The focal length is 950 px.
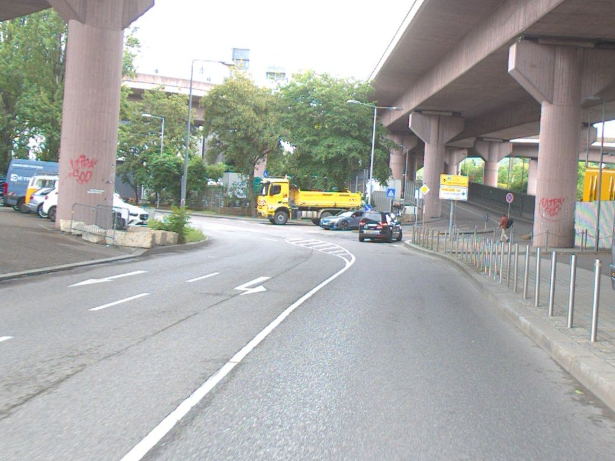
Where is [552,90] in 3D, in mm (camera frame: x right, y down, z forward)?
(12091, -6598, 46171)

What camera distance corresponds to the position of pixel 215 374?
876cm

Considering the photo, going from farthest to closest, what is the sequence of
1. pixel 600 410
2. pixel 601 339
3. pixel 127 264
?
pixel 127 264, pixel 601 339, pixel 600 410

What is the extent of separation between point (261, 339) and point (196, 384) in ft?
9.86

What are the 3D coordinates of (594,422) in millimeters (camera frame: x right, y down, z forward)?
(2158, 1377, 7057)

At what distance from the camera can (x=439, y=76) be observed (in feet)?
244

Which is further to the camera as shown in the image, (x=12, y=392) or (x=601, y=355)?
(x=601, y=355)

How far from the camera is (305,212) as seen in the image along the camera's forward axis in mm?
74014

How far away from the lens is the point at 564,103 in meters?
46.0

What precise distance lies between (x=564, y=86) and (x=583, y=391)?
3990cm

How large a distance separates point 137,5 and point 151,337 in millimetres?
26285

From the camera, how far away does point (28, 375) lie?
8.57 m

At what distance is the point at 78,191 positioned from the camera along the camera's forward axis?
34.8 m

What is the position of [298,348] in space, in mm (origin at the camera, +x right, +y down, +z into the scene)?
(-96, 1254, 10629)

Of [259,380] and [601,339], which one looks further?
[601,339]

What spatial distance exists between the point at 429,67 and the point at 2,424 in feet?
243

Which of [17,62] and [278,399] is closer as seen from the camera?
[278,399]

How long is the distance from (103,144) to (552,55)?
23.1m

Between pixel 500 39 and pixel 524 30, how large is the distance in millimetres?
5529

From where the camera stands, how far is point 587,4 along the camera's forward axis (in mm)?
38045

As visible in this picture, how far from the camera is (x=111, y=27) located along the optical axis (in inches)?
1374

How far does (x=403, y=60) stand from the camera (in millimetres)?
76274

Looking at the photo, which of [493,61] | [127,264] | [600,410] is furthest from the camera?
[493,61]
